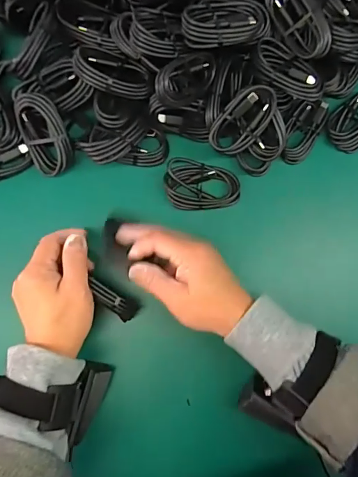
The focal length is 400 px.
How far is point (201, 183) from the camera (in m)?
0.40
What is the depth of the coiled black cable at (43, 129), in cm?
38.1
